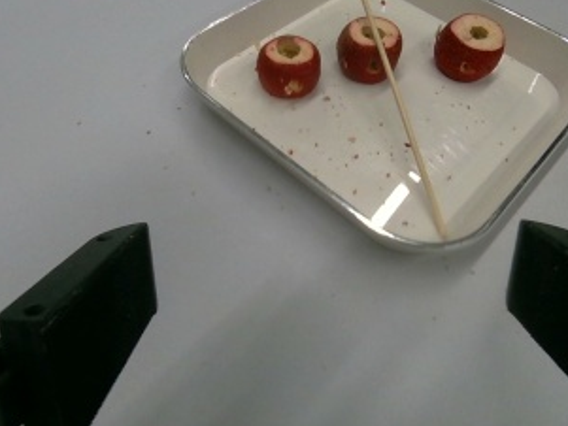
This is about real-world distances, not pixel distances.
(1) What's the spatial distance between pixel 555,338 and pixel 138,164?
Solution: Roughly 15.4 cm.
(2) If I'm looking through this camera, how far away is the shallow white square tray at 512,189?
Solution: Roughly 14.8 cm.
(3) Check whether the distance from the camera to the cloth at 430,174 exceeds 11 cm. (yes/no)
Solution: Not in view.
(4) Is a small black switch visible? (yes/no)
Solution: No.
